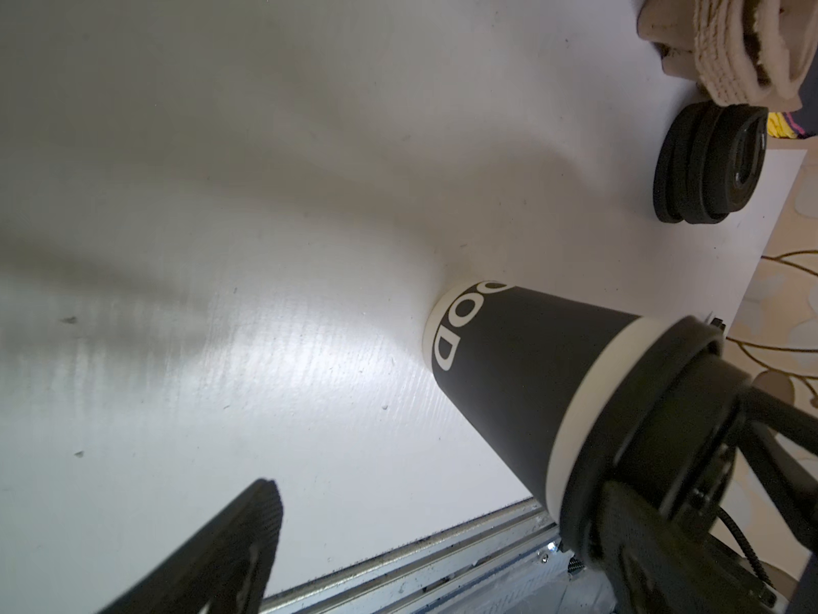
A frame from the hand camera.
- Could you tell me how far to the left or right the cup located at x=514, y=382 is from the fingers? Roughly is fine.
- right: 3 cm
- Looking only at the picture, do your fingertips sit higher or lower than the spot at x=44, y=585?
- higher
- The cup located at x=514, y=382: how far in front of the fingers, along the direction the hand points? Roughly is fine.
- about 4 cm
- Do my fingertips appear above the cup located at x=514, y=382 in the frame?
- no
